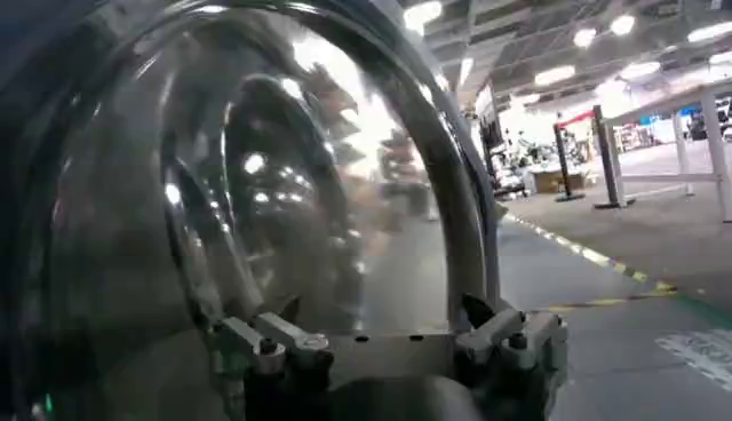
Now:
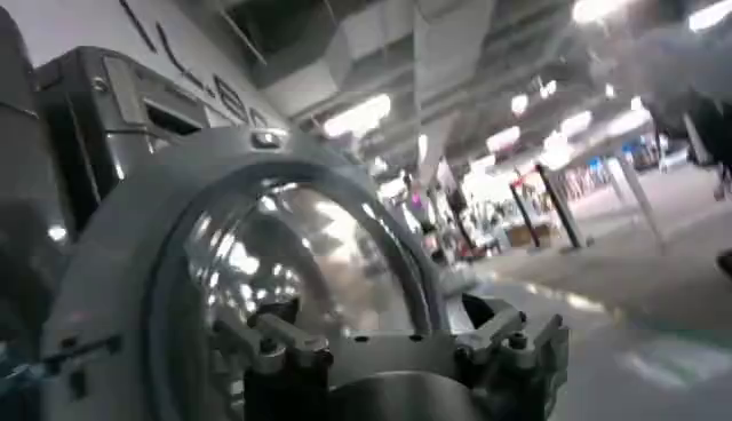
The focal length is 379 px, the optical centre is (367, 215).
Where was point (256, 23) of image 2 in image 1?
out of view
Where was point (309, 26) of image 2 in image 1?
out of view
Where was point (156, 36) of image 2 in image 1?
out of view
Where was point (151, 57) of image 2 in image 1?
out of view
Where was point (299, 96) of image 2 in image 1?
out of view
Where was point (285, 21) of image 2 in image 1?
out of view
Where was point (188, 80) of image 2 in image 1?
out of view
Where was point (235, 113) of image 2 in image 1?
out of view
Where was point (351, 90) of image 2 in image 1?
out of view
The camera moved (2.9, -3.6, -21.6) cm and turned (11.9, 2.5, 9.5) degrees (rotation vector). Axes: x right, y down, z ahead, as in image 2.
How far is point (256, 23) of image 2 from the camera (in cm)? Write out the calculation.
Same point in image 1: out of view, so can't triangulate
Depth by eye ≈ 498.4 cm
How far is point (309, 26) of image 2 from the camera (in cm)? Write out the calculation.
Same point in image 1: out of view, so can't triangulate
Depth by eye ≈ 491.5 cm
